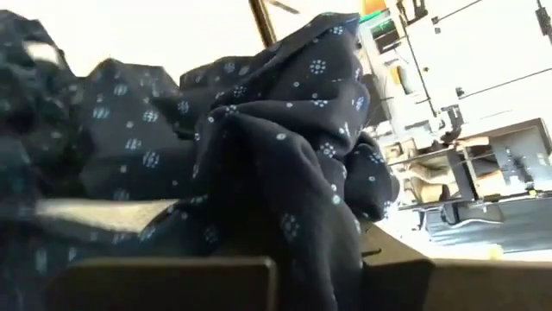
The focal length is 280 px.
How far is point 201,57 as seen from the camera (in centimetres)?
32.0

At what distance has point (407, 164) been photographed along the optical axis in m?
3.377

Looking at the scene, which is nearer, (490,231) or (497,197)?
(497,197)

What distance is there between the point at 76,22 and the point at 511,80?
3.796 meters

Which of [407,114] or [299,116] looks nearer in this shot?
[299,116]

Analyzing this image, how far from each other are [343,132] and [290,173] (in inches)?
1.26

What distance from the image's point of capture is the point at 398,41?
9.504 ft

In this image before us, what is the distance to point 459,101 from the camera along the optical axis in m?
2.973

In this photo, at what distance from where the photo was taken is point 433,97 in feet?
9.452

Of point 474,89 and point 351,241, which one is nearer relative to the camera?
point 351,241

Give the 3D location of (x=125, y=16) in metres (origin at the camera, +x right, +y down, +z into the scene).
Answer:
(-0.136, -0.127, 0.254)

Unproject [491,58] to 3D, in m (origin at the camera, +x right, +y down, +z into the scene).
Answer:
(2.283, -1.039, 2.942)

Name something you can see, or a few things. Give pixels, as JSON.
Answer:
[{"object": "navy cloth", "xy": [260, 164]}]

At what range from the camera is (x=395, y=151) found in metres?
3.398

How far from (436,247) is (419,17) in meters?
3.075

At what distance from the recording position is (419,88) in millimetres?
2869

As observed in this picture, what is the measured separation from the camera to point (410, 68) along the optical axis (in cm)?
289.4
